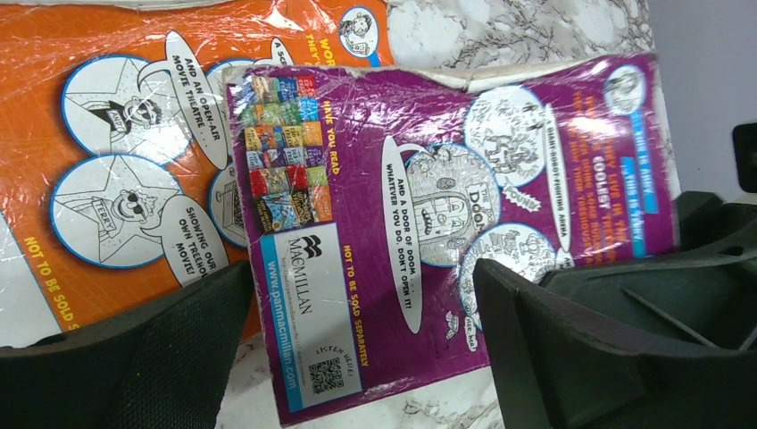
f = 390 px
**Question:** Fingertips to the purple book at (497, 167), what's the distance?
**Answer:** I estimate 70 mm.

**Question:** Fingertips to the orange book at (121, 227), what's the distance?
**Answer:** I estimate 84 mm.

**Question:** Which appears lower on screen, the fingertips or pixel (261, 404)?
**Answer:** In the 2D image, pixel (261, 404) appears lower than the fingertips.

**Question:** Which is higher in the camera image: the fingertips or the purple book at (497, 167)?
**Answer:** In the camera image, the purple book at (497, 167) appears higher than the fingertips.

